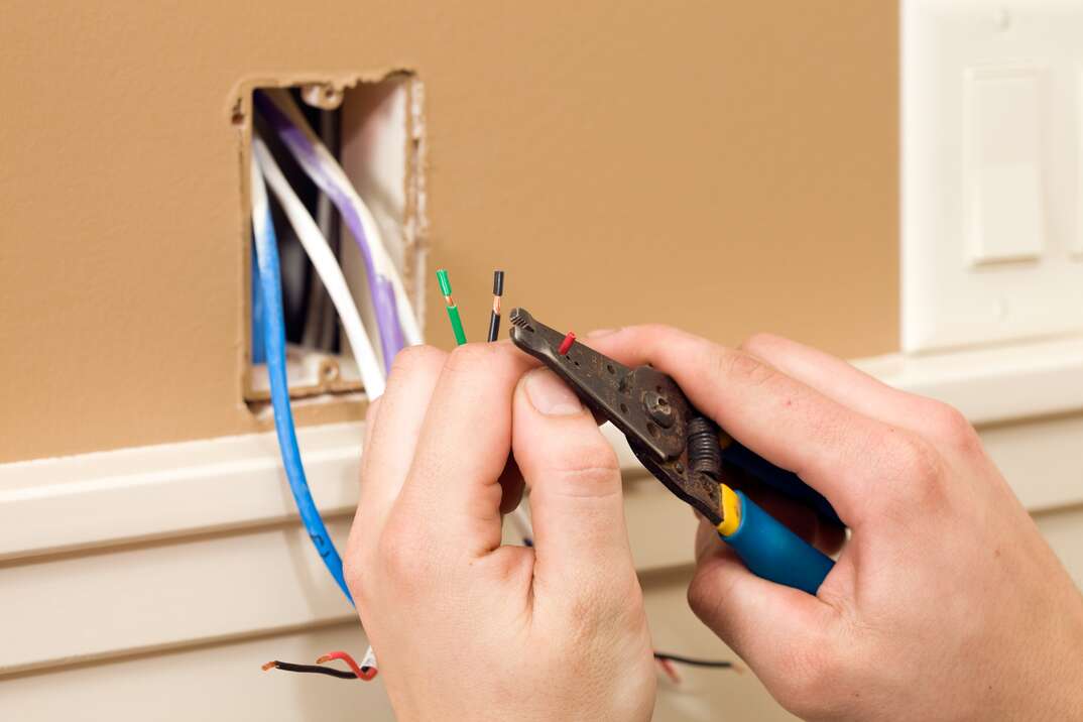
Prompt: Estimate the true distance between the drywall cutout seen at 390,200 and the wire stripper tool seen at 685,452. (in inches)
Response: 5.0

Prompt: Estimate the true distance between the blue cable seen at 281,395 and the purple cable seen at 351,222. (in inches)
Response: 2.2

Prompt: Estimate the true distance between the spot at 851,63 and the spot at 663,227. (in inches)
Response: 3.3

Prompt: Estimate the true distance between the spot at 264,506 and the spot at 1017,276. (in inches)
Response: 10.7

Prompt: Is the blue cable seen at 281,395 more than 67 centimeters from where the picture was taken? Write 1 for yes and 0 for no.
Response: 0

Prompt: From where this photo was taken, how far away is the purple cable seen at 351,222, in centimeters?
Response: 49.6

